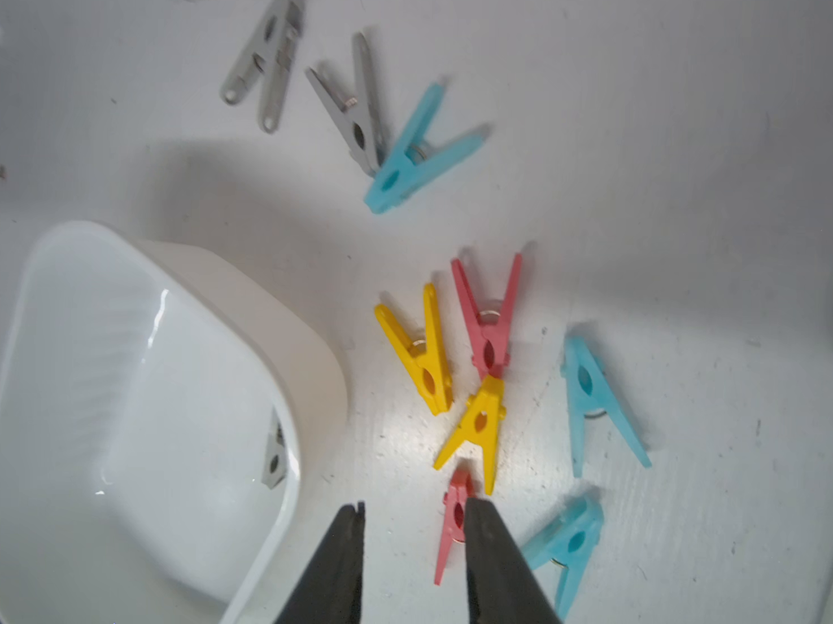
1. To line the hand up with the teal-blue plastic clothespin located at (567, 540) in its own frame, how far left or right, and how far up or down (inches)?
To center the teal-blue plastic clothespin located at (567, 540) on the tool axis, the gripper moves 3.0 in to the right and 2.9 in down.
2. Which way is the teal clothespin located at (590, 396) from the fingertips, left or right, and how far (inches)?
Roughly 3.2 in to the right for the teal clothespin located at (590, 396).
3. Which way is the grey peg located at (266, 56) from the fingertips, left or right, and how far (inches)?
Roughly 2.4 in to the left for the grey peg located at (266, 56).
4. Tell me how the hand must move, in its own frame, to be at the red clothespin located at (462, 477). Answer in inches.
Measured from the fingertips in the gripper's own frame, the red clothespin located at (462, 477) lies 1.3 in to the right, 2.4 in down and 2.4 in forward.
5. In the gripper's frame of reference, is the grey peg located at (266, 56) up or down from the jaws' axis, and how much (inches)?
The gripper's vertical error to the grey peg located at (266, 56), expressed in its own frame, is 4.1 in up.
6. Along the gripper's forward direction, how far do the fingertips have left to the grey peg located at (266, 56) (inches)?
About 6.1 in, forward only.
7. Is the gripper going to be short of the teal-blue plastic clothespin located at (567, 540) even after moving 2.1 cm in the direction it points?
Yes.
